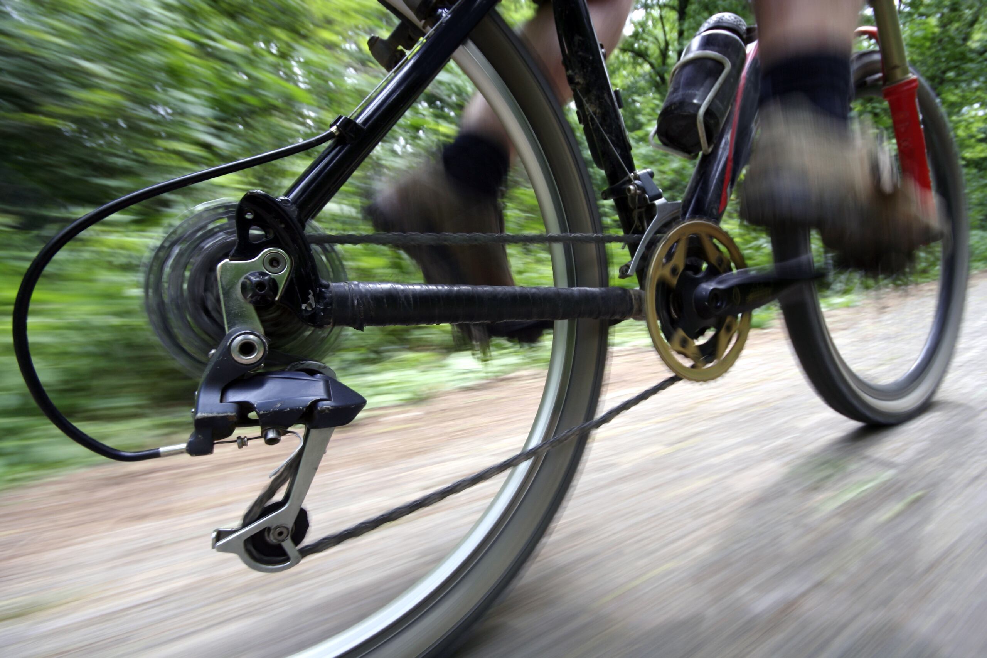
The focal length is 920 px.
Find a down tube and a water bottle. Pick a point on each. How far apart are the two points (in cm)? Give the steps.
Down tube: at (725, 150), depth ≈ 108.2 cm
Water bottle: at (703, 86), depth ≈ 106.4 cm
Offset in the image plane ≈ 7.7 cm
Depth offset = 108.2 - 106.4 = 1.8 cm
Straight-line distance = sqrt(offset in the image plane^2 + depth offset^2) = sqrt(7.7^2 + 1.8^2) = 7.9 cm
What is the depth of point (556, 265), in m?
0.955
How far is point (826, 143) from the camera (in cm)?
95.4
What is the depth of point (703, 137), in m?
1.061
